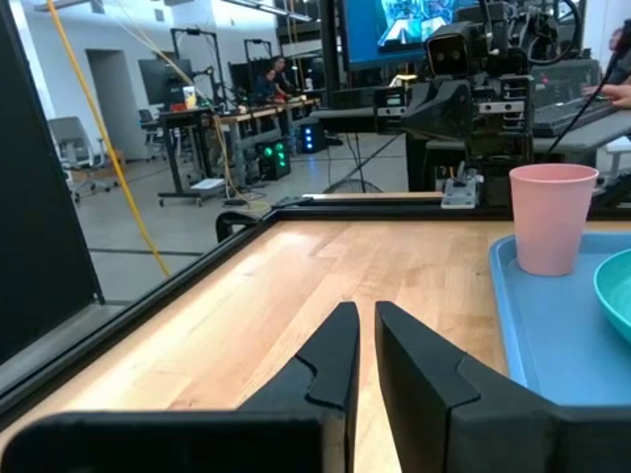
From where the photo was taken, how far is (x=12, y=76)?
2.10 metres

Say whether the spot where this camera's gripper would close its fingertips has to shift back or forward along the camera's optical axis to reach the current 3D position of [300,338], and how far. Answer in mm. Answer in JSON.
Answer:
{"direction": "forward", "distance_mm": 294}

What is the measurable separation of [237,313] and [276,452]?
0.44m

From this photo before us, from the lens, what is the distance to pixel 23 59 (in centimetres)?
213.2

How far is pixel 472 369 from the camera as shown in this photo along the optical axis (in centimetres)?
6.8

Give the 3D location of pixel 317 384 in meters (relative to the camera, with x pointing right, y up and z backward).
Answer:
(0.000, -0.023, -0.065)

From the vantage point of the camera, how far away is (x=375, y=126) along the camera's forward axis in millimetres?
526

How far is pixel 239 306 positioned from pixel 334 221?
303mm

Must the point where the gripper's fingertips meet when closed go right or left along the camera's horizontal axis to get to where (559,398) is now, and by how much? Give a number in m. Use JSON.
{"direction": "right", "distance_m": 0.156}

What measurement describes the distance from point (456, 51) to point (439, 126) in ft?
0.27

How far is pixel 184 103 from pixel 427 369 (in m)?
4.62

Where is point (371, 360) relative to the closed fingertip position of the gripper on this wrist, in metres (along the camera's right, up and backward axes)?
(0.035, -0.085, -0.249)

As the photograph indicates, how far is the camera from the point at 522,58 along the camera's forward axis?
0.50 m

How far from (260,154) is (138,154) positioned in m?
1.60

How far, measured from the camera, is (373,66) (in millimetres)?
1194

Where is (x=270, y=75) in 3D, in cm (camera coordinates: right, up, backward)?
(-48.5, 171.6, -455.3)

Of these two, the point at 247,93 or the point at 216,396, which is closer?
the point at 216,396

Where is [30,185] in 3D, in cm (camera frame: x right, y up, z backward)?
(-147.6, 26.2, -221.2)

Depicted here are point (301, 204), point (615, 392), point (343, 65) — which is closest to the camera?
point (615, 392)

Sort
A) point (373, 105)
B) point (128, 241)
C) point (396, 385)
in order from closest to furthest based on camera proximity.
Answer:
1. point (396, 385)
2. point (373, 105)
3. point (128, 241)

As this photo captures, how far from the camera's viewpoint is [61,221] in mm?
2411

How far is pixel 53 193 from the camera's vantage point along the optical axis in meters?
2.35

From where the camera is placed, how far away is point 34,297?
2255 millimetres

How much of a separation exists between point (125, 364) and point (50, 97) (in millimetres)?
5603

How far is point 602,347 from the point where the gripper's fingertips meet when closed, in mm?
321

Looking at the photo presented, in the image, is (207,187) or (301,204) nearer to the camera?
(301,204)
